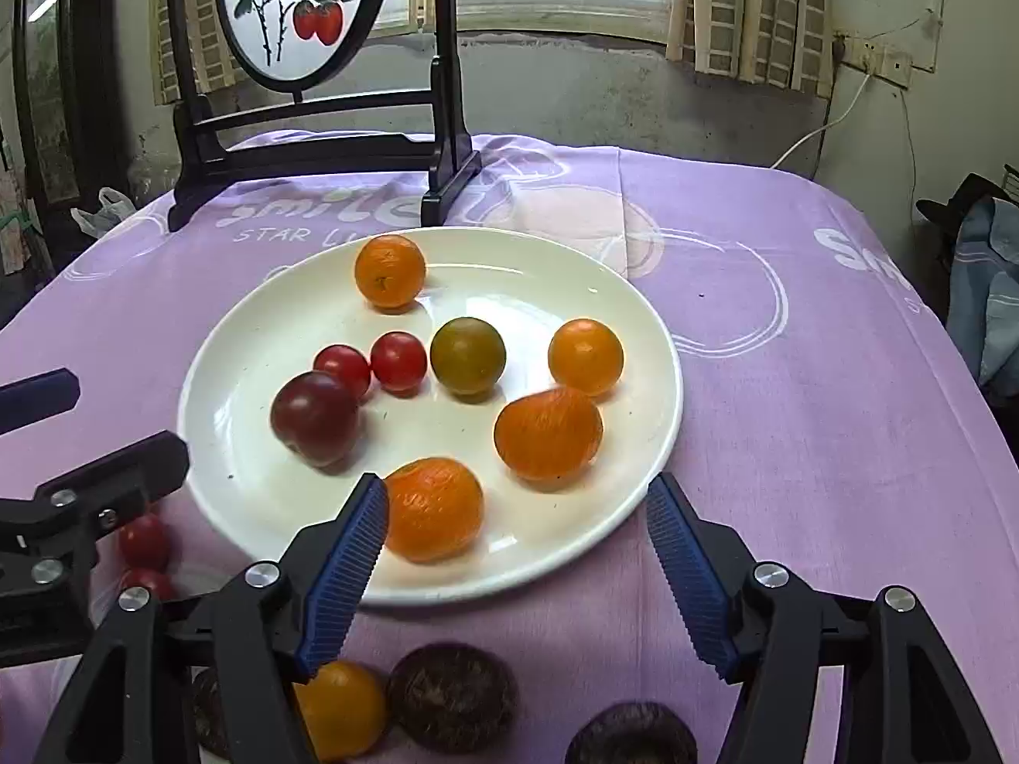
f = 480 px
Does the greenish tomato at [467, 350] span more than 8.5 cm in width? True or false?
false
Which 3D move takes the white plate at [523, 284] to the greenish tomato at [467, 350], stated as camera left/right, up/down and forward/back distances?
left: 2.7 cm, down: 4.4 cm, back: 7.9 cm
